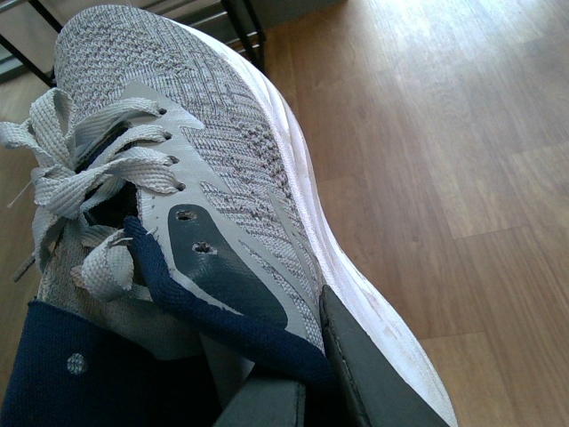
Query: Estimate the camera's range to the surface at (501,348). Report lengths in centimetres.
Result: It's roughly 48.8 centimetres from the lens.
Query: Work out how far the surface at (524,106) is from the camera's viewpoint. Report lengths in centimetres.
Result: 64.8 centimetres or so.
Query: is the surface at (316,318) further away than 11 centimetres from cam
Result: No.
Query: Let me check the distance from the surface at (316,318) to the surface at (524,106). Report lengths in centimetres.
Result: It comes to 75.4 centimetres.
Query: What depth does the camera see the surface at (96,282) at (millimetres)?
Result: 81 millimetres.
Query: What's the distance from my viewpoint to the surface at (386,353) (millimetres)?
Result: Somewhere near 115 millimetres.
